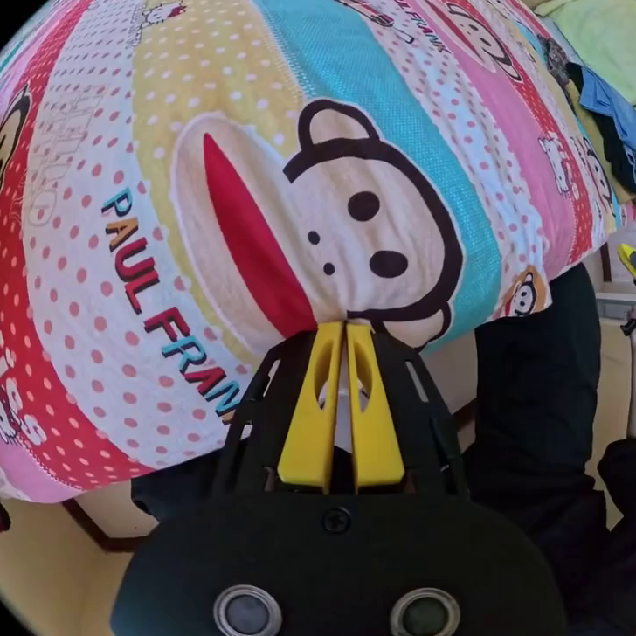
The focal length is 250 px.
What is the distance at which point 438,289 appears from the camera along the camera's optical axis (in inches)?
5.95

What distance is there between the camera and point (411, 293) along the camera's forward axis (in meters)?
0.147

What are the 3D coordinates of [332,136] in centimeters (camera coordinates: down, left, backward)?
(-11.0, -0.6, -12.7)

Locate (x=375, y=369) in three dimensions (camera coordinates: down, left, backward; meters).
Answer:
(0.020, -0.022, -0.093)

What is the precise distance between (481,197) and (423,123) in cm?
7.3

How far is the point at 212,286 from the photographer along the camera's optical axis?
0.120 meters

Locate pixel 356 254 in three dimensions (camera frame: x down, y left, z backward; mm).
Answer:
(-35, -21, -134)

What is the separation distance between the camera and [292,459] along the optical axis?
0.064 metres

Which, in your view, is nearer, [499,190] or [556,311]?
[499,190]

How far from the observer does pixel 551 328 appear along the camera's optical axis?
25.4 centimetres

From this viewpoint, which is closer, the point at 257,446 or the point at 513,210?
the point at 257,446

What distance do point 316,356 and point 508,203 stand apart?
0.670 feet

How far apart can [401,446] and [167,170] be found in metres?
0.167

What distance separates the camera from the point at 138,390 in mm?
114

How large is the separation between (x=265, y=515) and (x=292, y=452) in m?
0.022

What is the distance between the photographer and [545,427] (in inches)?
8.52

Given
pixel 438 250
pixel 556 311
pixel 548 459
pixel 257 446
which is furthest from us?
pixel 556 311

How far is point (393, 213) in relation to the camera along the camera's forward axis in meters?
0.136

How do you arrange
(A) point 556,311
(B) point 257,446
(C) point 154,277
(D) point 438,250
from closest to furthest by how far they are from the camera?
(B) point 257,446, (C) point 154,277, (D) point 438,250, (A) point 556,311

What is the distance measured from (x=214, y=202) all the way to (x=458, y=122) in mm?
206

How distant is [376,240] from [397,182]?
0.143 feet

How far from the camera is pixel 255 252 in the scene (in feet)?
0.405

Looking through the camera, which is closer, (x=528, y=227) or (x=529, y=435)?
(x=528, y=227)
